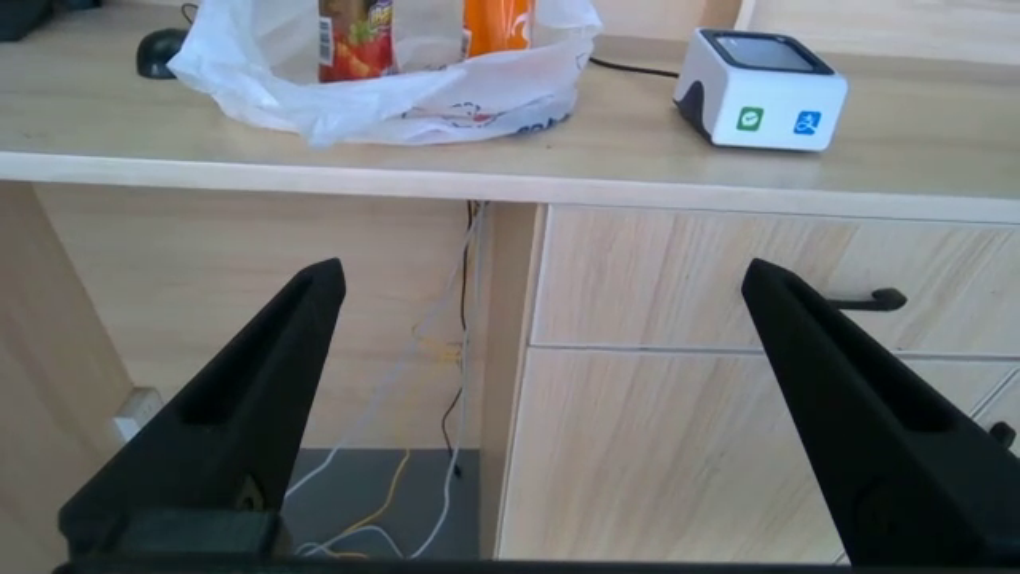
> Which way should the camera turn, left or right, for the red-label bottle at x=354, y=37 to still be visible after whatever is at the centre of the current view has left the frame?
Left.
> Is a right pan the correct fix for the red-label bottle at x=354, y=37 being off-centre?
No.
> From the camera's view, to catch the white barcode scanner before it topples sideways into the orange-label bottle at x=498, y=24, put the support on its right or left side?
Left.
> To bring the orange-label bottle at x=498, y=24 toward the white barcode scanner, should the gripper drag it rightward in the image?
Yes.
